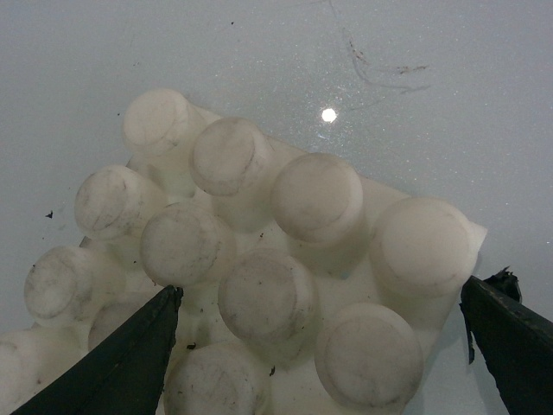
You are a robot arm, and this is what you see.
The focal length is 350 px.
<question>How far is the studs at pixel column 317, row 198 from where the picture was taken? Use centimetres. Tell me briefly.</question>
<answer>About 9.8 cm from the camera.</answer>
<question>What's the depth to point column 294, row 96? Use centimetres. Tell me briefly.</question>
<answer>14.3 cm from the camera.</answer>
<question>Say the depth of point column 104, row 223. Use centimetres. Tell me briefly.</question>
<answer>It's about 11.7 cm away.</answer>
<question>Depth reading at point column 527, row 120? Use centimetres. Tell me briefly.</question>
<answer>Depth: 11.7 cm.</answer>
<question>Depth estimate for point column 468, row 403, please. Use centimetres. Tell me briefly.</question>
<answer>Point column 468, row 403 sits about 10.0 cm away.</answer>
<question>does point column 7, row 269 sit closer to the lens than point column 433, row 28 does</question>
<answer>No.</answer>
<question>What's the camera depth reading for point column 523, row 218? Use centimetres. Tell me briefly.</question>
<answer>10.9 cm or so.</answer>
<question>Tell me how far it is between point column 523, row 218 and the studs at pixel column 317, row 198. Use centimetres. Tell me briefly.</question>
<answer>It comes to 6.8 cm.</answer>
